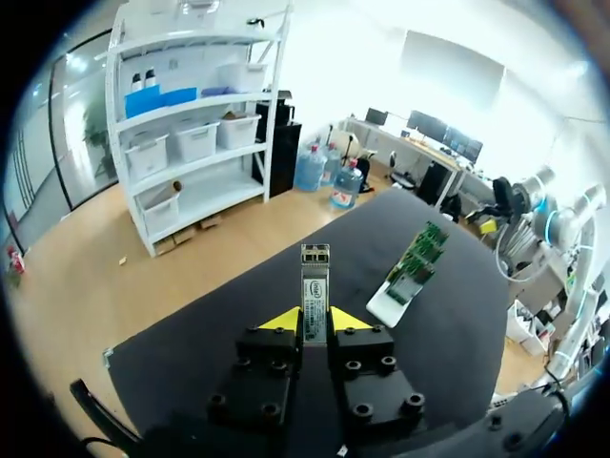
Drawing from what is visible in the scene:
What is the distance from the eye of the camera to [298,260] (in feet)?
1.507

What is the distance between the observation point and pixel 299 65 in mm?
1575

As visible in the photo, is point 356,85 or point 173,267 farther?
point 356,85

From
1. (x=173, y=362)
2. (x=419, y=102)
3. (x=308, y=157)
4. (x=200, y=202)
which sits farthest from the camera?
(x=419, y=102)

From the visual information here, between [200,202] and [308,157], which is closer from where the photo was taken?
[200,202]

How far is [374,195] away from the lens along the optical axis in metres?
2.269

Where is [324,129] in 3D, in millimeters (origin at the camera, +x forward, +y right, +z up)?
(2466, 136, 1413)

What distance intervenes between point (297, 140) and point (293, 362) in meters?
1.898

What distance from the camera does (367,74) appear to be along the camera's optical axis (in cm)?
227.9

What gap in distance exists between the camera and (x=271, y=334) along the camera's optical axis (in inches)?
3.16

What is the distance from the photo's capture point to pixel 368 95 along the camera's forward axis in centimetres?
260.2

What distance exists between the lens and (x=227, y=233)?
147.2 cm

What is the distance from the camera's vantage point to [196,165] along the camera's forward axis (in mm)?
1097

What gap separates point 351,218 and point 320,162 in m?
1.463

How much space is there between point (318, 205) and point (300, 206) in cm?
18.7

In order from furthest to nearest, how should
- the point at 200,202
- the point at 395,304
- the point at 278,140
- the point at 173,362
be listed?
1. the point at 278,140
2. the point at 200,202
3. the point at 395,304
4. the point at 173,362

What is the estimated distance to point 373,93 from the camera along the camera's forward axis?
263.1cm

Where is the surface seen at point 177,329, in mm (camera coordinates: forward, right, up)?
(274, -251, -177)

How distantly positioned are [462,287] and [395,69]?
341.1 centimetres

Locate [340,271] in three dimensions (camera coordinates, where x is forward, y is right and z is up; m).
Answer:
(0.459, 0.061, -0.089)

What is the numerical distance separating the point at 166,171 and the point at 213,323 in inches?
44.81

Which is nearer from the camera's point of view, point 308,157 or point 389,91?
point 308,157

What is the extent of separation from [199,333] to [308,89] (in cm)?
242.8
